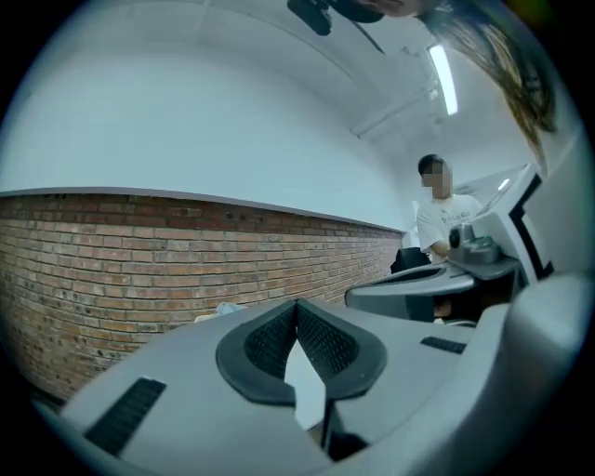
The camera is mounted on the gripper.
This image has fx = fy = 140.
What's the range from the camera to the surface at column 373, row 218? 148.5 cm
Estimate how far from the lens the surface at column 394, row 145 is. 226.9 cm
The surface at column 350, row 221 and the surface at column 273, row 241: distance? 78.4 cm
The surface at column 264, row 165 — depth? 75.7 cm
